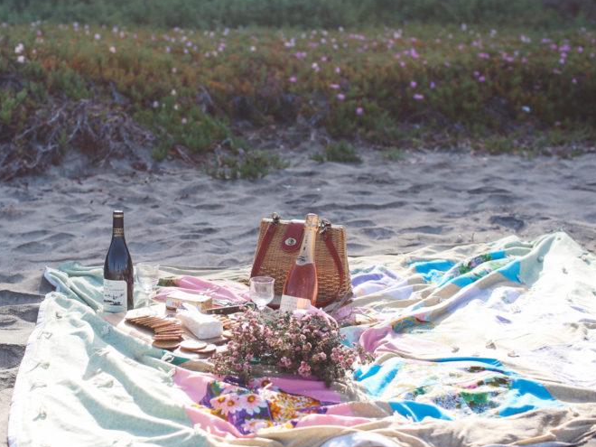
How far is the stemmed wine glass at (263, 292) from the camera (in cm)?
372.5
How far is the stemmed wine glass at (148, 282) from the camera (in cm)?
459.8
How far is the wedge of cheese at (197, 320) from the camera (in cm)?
354.1
